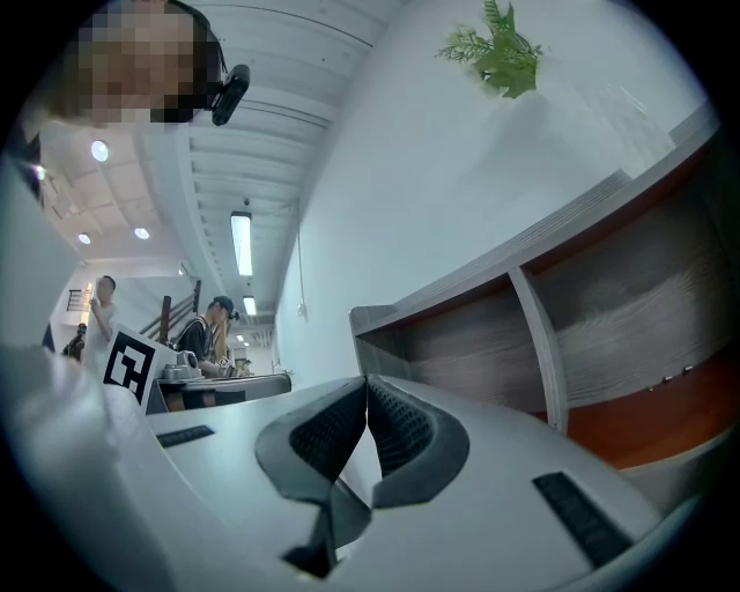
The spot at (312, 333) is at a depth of 1.1 m.
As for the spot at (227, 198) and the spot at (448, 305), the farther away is the spot at (227, 198).
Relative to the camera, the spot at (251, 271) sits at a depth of 2.1 m.
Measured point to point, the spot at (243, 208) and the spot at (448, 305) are 2.3 m apart.
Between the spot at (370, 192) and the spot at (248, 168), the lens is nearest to the spot at (370, 192).
